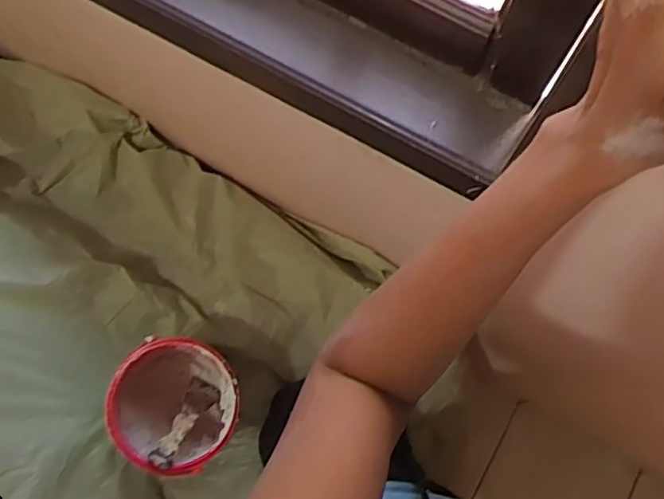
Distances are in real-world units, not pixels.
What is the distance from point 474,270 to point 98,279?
69.2 cm

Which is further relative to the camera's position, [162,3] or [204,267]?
[204,267]

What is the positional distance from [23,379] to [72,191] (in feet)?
0.965

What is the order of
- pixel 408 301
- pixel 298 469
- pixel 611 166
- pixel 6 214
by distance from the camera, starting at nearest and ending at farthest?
pixel 611 166 < pixel 298 469 < pixel 408 301 < pixel 6 214

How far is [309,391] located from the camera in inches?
15.39

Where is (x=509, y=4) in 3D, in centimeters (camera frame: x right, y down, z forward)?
(14.3, -19.7, 49.7)

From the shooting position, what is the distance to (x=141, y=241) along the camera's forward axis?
3.299 ft

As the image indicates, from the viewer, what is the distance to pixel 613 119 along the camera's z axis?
0.264 m

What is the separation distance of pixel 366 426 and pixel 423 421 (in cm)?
64.9

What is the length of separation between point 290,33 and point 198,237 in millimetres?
456

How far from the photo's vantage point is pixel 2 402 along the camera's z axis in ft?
2.663

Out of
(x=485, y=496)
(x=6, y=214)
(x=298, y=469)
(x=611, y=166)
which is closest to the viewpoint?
(x=611, y=166)

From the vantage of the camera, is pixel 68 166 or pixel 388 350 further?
pixel 68 166

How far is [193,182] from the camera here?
1.002 meters

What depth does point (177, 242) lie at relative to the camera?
99.5 centimetres

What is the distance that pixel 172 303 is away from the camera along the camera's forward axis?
0.951 metres

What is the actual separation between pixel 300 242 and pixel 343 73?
0.380 metres

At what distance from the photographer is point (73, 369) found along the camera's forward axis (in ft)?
2.948

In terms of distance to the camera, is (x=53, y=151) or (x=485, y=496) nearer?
(x=53, y=151)

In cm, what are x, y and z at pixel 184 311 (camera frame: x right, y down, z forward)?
(-22.6, 9.5, 94.7)

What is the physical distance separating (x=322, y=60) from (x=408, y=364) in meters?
0.345

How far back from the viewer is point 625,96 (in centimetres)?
25.0

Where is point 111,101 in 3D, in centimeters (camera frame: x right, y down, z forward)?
(-35.5, -23.8, 99.7)
